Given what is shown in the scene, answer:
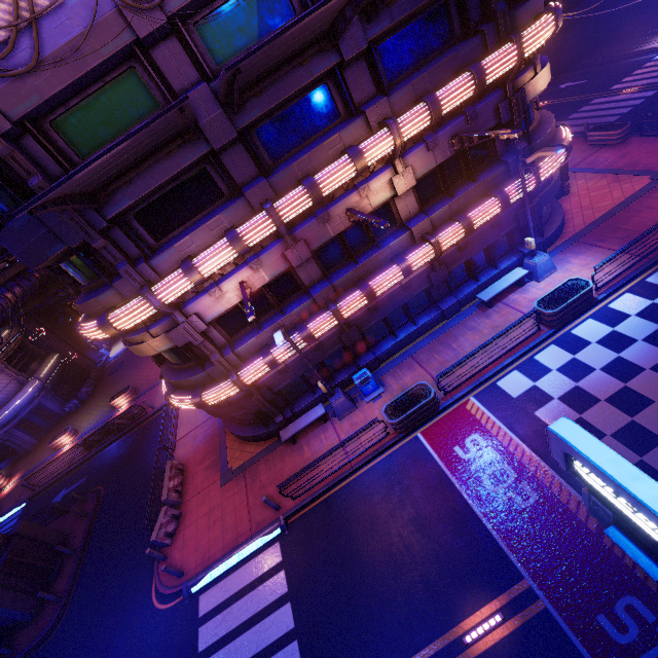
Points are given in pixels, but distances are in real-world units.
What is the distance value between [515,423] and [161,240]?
46.5 feet

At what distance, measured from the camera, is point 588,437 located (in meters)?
3.88

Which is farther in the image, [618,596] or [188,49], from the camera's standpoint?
[188,49]

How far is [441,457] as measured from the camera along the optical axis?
1220 cm

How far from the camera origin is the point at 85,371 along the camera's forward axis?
124 ft

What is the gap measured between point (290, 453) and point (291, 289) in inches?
305

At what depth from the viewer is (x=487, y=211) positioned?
13.8m

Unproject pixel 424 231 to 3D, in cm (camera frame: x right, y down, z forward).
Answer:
(406, -415, 1406)

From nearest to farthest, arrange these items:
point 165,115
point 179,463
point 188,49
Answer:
point 165,115
point 188,49
point 179,463

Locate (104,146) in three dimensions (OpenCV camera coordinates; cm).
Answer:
(-685, -557, 1004)

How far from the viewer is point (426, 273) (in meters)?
15.2

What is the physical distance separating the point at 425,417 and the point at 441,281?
6.40 m

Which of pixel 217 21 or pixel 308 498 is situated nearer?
pixel 217 21

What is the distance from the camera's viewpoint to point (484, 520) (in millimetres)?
10148

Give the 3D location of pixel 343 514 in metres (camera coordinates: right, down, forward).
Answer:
(0.56, 7.02, 12.44)

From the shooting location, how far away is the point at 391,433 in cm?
1371

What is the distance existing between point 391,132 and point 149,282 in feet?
31.8

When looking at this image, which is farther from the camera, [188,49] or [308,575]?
[308,575]

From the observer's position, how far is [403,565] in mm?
10344

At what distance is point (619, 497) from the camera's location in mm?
3709

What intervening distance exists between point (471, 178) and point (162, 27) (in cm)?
1206

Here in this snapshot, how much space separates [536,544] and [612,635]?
81.4 inches

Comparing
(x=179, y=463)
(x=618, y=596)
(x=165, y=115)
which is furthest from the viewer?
(x=179, y=463)
